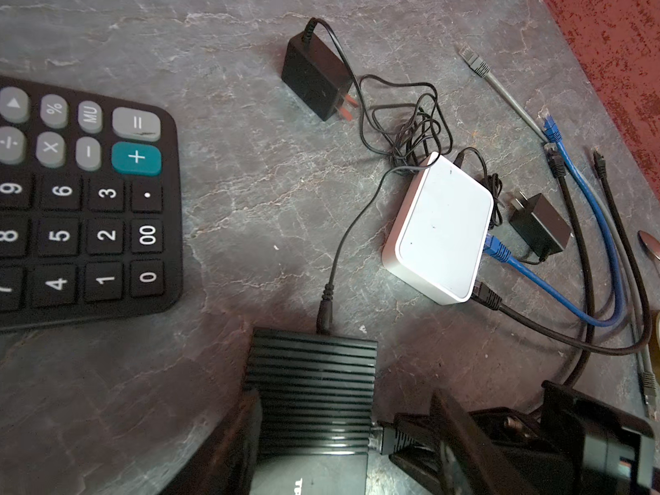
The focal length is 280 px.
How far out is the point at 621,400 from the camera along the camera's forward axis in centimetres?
26.2

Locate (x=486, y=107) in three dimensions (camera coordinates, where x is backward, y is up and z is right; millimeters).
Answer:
(-327, 160, 191)

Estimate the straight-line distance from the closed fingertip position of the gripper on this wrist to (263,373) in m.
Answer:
0.060

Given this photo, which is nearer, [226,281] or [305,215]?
[226,281]

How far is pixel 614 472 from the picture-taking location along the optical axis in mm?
115

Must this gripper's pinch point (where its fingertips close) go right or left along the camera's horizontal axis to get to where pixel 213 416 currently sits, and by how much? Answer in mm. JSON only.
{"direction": "left", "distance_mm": 67}

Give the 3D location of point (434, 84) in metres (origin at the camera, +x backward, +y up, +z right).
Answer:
(-0.304, 0.170, 0.117)

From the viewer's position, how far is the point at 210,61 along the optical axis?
21.6 cm

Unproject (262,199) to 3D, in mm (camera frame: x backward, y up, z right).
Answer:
(-198, 31, -47)

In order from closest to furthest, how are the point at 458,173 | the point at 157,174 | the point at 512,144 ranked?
the point at 157,174
the point at 458,173
the point at 512,144

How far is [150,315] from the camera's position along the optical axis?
15.0 cm

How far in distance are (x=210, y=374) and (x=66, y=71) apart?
193 mm

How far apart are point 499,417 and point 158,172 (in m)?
0.246

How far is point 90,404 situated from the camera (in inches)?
5.51

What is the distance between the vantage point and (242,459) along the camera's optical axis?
0.082 metres

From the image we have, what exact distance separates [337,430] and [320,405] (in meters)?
0.015

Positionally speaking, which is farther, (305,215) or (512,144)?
(512,144)

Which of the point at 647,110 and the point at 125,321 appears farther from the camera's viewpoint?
the point at 647,110

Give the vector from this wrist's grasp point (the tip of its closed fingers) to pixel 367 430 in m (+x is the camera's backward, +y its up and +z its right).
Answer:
(-0.054, -0.041, 0.016)

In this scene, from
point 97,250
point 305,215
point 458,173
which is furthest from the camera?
point 458,173

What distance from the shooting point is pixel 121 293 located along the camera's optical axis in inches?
5.58

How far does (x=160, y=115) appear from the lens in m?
0.179

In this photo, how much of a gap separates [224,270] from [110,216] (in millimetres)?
62

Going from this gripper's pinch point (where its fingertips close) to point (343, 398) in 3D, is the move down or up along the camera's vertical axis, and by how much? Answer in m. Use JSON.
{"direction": "down", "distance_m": 0.025}

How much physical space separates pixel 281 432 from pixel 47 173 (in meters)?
0.165

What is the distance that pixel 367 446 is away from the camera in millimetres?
147

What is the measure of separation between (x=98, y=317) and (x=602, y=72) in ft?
2.562
